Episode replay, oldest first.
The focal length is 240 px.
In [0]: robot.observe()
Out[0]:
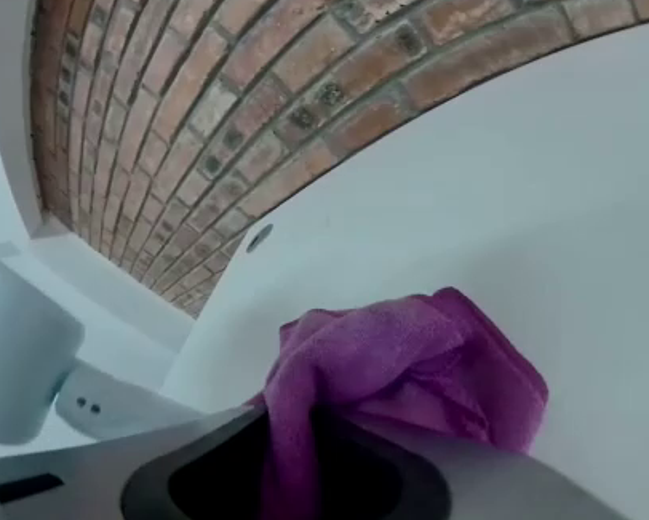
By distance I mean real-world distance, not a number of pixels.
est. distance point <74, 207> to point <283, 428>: 1089 mm
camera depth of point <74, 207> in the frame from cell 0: 614 mm
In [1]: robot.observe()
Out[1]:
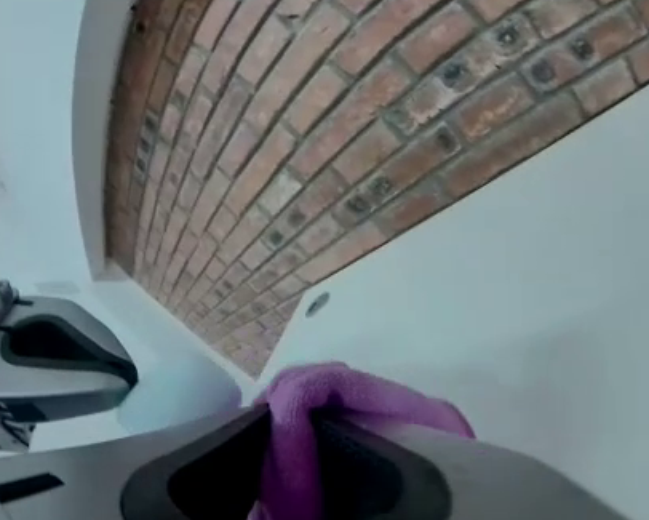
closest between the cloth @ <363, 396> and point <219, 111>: the cloth @ <363, 396>
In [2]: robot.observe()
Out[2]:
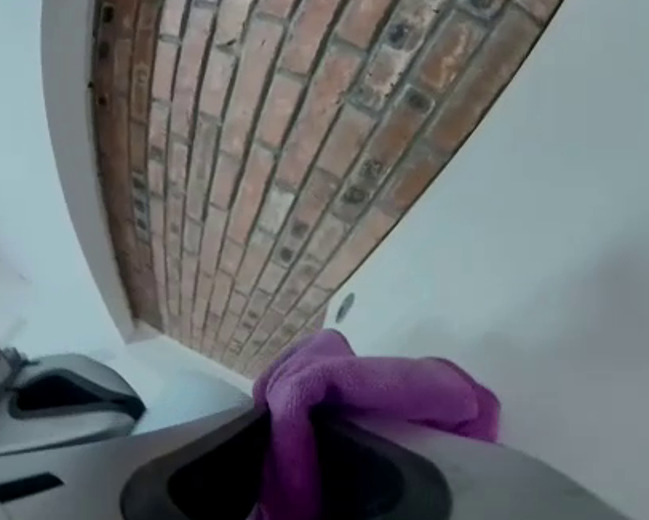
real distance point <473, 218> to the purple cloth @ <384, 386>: 223 mm
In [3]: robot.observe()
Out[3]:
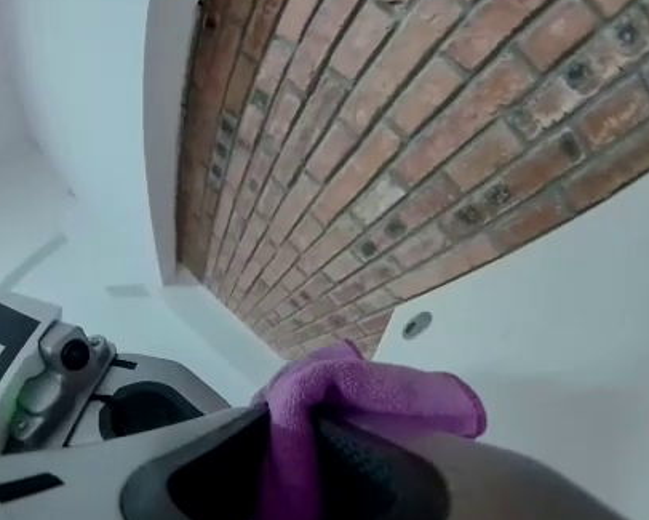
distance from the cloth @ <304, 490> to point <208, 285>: 1168 mm
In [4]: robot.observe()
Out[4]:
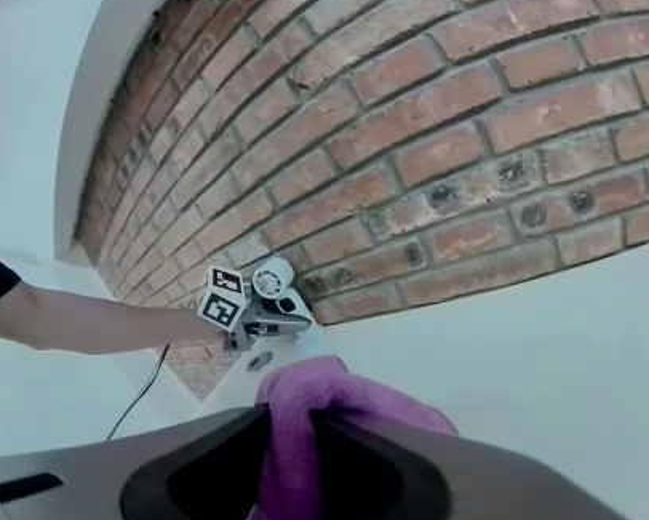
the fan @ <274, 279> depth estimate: 398 mm
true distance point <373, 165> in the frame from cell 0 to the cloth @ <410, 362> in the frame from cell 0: 258 mm
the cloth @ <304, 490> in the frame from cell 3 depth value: 79 mm
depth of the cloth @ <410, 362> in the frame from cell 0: 104 mm
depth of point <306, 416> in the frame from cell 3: 86 mm
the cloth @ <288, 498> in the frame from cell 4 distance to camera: 80 mm
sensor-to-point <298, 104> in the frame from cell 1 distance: 367 mm
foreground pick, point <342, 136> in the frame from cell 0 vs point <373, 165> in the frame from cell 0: point <373, 165> in the frame from cell 0
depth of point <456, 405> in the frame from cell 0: 102 mm
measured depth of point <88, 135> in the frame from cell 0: 396 mm
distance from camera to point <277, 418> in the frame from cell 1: 88 mm
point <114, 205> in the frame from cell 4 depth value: 582 mm
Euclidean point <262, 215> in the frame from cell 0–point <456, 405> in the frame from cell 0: 478 mm
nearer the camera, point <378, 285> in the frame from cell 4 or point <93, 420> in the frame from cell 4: point <378, 285> in the frame from cell 4
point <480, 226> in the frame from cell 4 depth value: 311 mm
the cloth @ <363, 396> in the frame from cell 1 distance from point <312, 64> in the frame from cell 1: 427 mm
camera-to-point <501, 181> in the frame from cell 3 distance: 316 mm
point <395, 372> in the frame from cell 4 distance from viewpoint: 294 mm
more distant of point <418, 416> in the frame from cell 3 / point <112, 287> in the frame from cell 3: point <112, 287> in the frame from cell 3
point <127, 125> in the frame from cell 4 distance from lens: 433 mm
